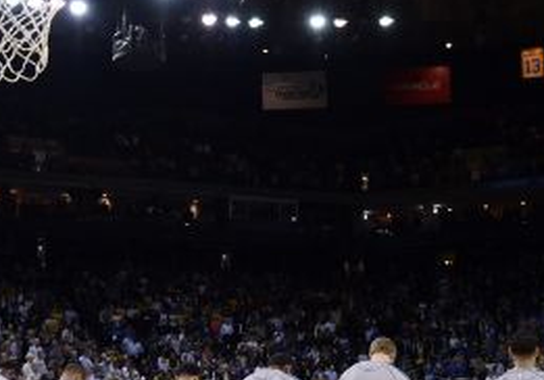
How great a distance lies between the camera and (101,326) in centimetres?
3097

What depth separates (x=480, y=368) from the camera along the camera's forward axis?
27851 millimetres

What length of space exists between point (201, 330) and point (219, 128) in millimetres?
10337

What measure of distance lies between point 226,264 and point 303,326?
14.9 ft

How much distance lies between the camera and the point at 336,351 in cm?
3102

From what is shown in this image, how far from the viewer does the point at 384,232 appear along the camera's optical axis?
37.7 metres

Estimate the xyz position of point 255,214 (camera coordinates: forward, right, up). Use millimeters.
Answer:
(37220, -619, -869)

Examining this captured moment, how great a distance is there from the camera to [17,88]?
35328 mm

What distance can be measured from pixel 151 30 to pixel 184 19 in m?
1.78

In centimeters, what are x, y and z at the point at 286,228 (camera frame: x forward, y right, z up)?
(3687, 50, -138)

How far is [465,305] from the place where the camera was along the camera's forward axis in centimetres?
3346

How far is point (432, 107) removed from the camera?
39439mm

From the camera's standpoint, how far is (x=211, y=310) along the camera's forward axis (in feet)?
108

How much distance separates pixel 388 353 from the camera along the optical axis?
7294 mm

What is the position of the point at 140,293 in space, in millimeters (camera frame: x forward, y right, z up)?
(33082, -4242, -3329)

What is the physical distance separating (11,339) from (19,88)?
1381 cm
